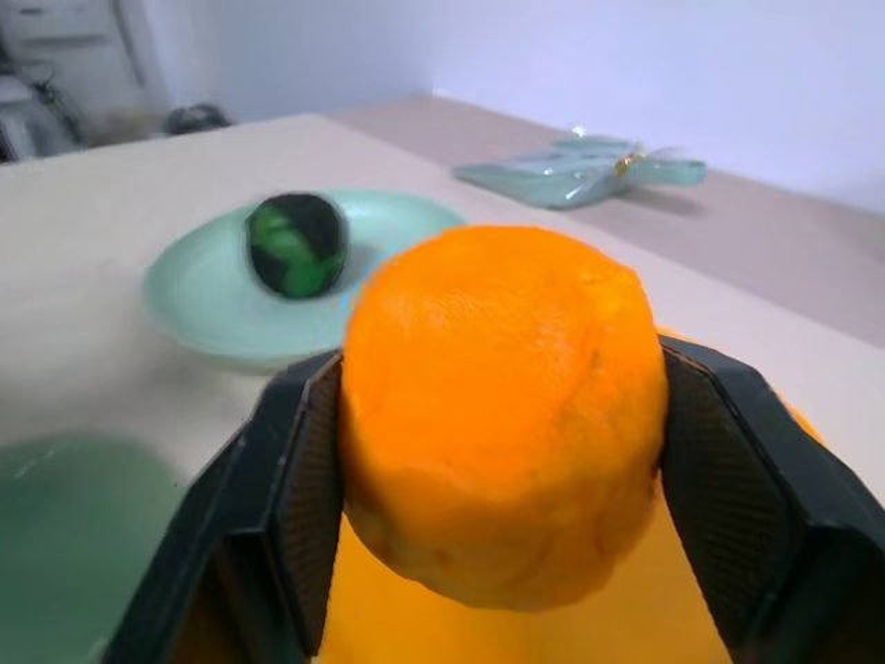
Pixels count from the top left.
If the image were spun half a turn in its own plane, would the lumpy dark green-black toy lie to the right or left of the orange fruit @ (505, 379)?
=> Right
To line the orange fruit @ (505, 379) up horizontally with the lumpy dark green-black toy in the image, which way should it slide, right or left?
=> Left
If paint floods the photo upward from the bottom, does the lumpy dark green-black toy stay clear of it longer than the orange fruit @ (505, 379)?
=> Yes
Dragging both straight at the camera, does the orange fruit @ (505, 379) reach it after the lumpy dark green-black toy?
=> No
